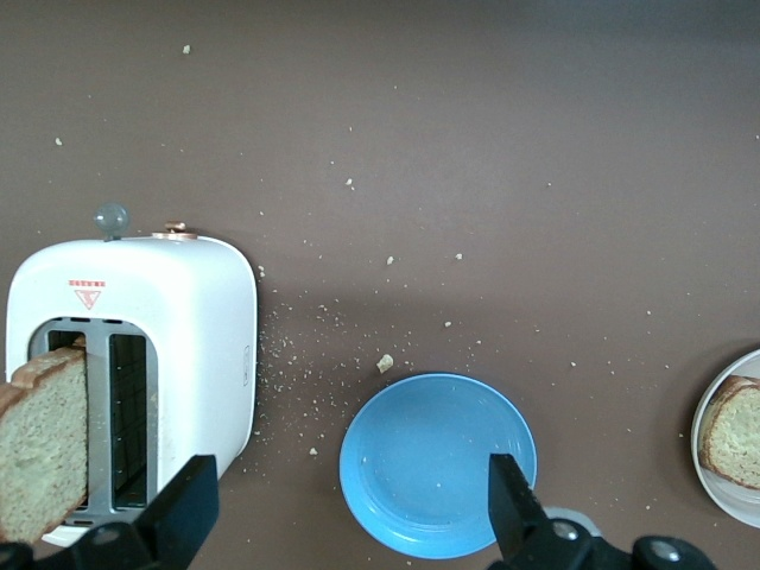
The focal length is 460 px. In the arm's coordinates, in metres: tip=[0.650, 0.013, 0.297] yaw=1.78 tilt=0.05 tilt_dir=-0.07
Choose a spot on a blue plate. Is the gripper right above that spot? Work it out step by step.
Blue plate: at (420, 442)
Spot straight below the gripper: (378, 310)
Gap right in the picture: about 0.041 m
Gap up in the picture: about -0.138 m
Picture right, in the arm's axes = (cos(yaw), sin(yaw)) = (cos(1.78), sin(1.78)) = (-0.208, 0.978)
Picture up, in the arm's axes = (-sin(yaw), cos(yaw)) = (-0.978, -0.208)
Move = gap right * picture right + gap up * picture up = 0.041 * (-0.208, 0.978) + (-0.138) * (-0.978, -0.208) = (0.126, 0.069) m
New position = tip + move = (0.650, 0.013) + (0.126, 0.069) = (0.776, 0.082) m
Length of the move = sqrt(0.126^2 + 0.069^2) = 0.144 m
Lined up (within 0.02 m)? 0.144 >= 0.02, so no
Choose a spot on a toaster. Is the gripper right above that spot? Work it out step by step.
Toaster: at (162, 303)
Spot straight below the gripper: (378, 310)
Gap right in the picture: about -0.137 m
Gap up in the picture: about 0.036 m
Picture right, in the arm's axes = (cos(yaw), sin(yaw)) = (cos(1.78), sin(1.78)) = (-0.208, 0.978)
Picture up, in the arm's axes = (-sin(yaw), cos(yaw)) = (-0.978, -0.208)
Move = gap right * picture right + gap up * picture up = -0.137 * (-0.208, 0.978) + 0.036 * (-0.978, -0.208) = (-0.007, -0.141) m
New position = tip + move = (0.650, 0.013) + (-0.007, -0.141) = (0.643, -0.128) m
Length of the move = sqrt((-0.007)^2 + (-0.141)^2) = 0.141 m
Lined up (within 0.02 m)? 0.141 >= 0.02, so no
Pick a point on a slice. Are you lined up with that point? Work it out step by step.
Slice: at (43, 403)
Spot straight below the gripper: (378, 310)
Gap right in the picture: about -0.197 m
Gap up in the picture: about -0.017 m
Picture right, in the arm's axes = (cos(yaw), sin(yaw)) = (cos(1.78), sin(1.78)) = (-0.208, 0.978)
Picture up, in the arm's axes = (-sin(yaw), cos(yaw)) = (-0.978, -0.208)
Move = gap right * picture right + gap up * picture up = -0.197 * (-0.208, 0.978) + (-0.017) * (-0.978, -0.208) = (0.058, -0.189) m
New position = tip + move = (0.650, 0.013) + (0.058, -0.189) = (0.708, -0.176) m
Length of the move = sqrt(0.058^2 + (-0.189)^2) = 0.198 m
Lined up (within 0.02 m)? 0.198 >= 0.02, so no
